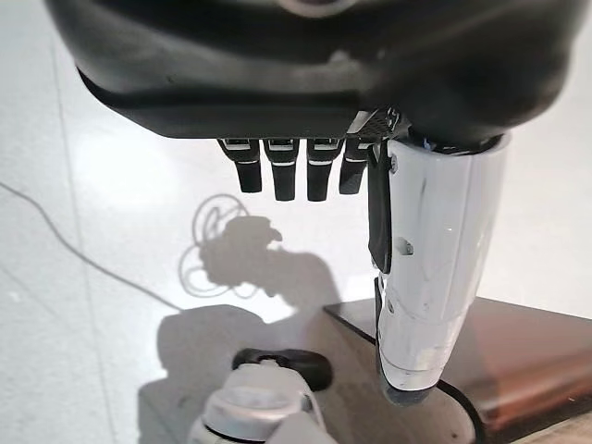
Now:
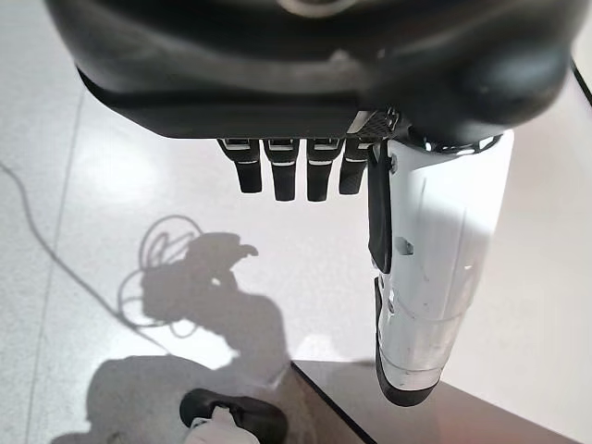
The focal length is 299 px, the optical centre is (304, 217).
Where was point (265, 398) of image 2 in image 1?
[307, 345]
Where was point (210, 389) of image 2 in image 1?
[256, 348]
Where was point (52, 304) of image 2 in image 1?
[96, 303]
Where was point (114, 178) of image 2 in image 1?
[115, 176]
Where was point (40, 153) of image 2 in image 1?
[40, 169]
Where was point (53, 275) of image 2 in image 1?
[88, 277]
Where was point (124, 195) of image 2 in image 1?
[129, 190]
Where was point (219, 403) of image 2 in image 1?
[265, 357]
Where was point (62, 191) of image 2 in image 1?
[72, 200]
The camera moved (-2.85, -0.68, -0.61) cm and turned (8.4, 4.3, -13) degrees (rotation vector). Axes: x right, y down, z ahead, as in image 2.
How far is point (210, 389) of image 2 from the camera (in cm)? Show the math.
Same point in image 1: (256, 348)
Lens distortion: small
Without the rotation = (256, 348) rotated by (-8.4, -4.3, 13) degrees = (192, 388)
Shift in x = 192 - 210 = -18 px
Pixels from centre = 192 - 304 = -112 px
Depth = (focal length × move right - pixels from centre × move ahead) / shift = (299 × (-2.85) - (-112) × (-0.61)) / (-18) = (-852.15 - 68.32) / (-18) = -920.47 / (-18) = 51.1 cm
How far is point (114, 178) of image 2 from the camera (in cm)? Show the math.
Same point in image 1: (115, 176)
Lens distortion: small
Without the rotation = (115, 176) rotated by (-8.4, -4.3, 13) degrees = (96, 174)
Shift in x = 96 - 114 = -18 px
Pixels from centre = 96 - 304 = -208 px
Depth = (focal length × move right - pixels from centre × move ahead) / shift = (299 × (-2.85) - (-208) × (-0.61)) / (-18) = (-852.15 - 126.88) / (-18) = -979.03 / (-18) = 54.4 cm
